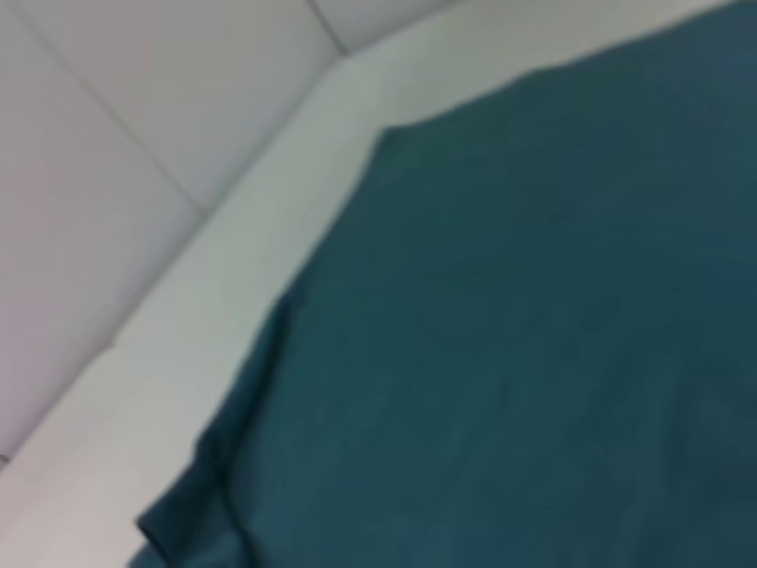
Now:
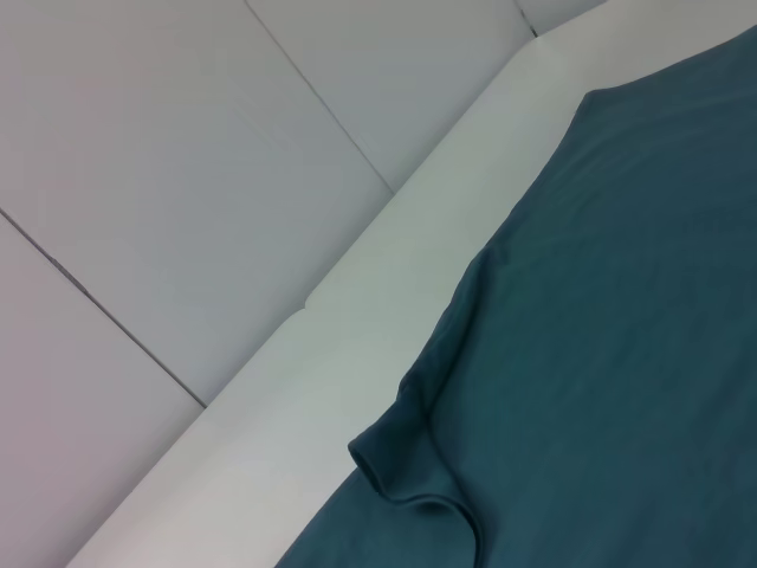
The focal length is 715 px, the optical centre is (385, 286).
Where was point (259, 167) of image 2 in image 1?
[54, 200]
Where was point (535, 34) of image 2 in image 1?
[344, 53]
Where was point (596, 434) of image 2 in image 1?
[366, 491]
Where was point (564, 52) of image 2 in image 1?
[366, 79]
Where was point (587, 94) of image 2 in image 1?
[381, 129]
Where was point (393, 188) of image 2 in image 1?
[205, 213]
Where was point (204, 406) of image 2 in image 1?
[6, 461]
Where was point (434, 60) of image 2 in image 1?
[242, 82]
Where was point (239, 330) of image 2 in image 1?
[40, 374]
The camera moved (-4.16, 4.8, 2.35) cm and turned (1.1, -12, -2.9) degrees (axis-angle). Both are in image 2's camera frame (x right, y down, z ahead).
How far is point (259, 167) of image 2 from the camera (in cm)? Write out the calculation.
Same point in image 1: (54, 200)
Lens distortion: small
With the camera's turn undone = (54, 200) rotated by (-1.1, 12, 2.9) degrees = (226, 208)
Disparity in y = 208 - 167 = 41 px
Pixels from centre = 208 - 286 = -78 px
Depth = (focal length * move down - pixels from centre * move ahead) / disparity = (715 * 4.8 - (-78) * 2.35) / 41 = (3432 - (-183.3)) / 41 = 3615.3 / 41 = 88.2 cm
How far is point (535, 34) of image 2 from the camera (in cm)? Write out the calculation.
Same point in image 1: (344, 53)
Lens distortion: small
With the camera's turn undone = (344, 53) rotated by (-1.1, 12, 2.9) degrees = (506, 68)
Disparity in y = 68 - 34 = 34 px
Pixels from centre = 68 - 286 = -218 px
Depth = (focal length * move down - pixels from centre * move ahead) / disparity = (715 * 4.8 - (-218) * 2.35) / 34 = (3432 - (-512.3)) / 34 = 3944.3 / 34 = 116.0 cm
